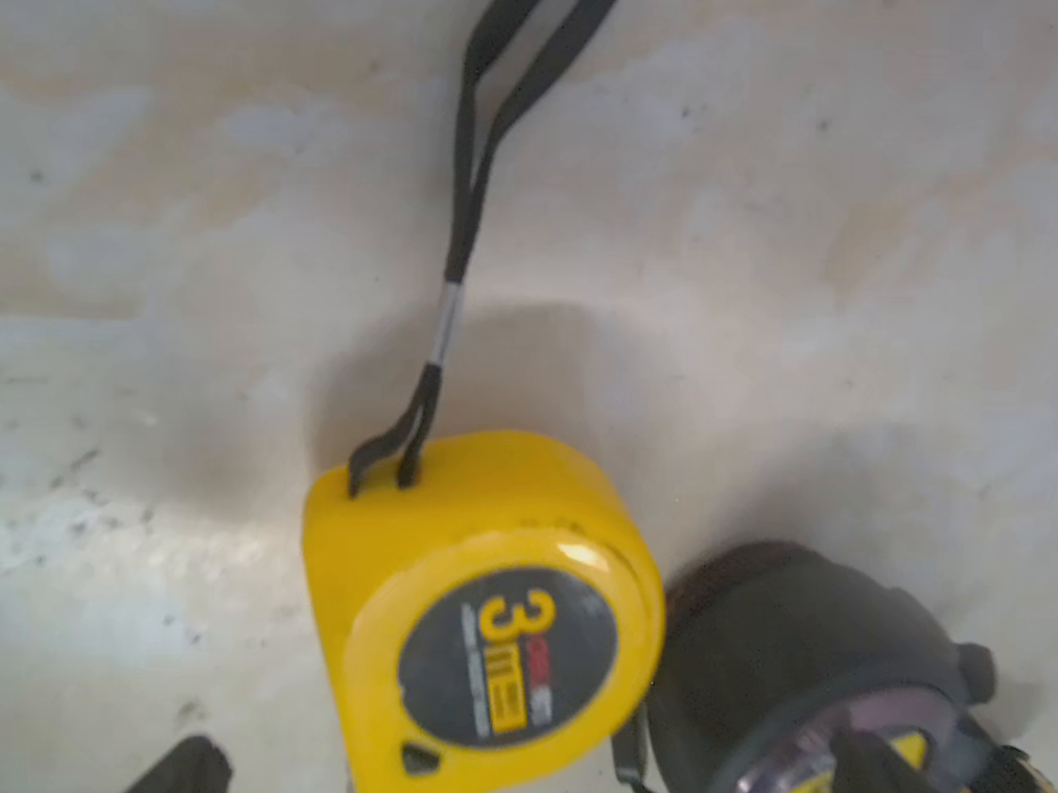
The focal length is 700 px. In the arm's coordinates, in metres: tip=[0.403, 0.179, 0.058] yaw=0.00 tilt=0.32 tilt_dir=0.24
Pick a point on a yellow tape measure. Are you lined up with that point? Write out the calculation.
Yellow tape measure: at (480, 625)
Going straight down, the gripper lands at: (510, 668)
Gap right in the picture ≈ -0.005 m
Gap up in the picture ≈ 0.009 m
Picture right, in the arm's axes = (cos(yaw), sin(yaw)) = (cos(0.00), sin(0.00)) = (1.000, 0.000)
Picture up, in the arm's axes = (-sin(yaw), cos(yaw)) = (0.000, 1.000)
Move = gap right × picture right + gap up × picture up = -0.005 × (1.000, 0.000) + 0.009 × (0.000, 1.000) = (-0.005, 0.009) m
Goal = tip + move = (0.403, 0.179) + (-0.005, 0.009) = (0.398, 0.188) m
Length of the move = √((-0.005)² + 0.009²) = 0.010 m
Lined up (within 0.02 m)? 0.010 < 0.02, so yes
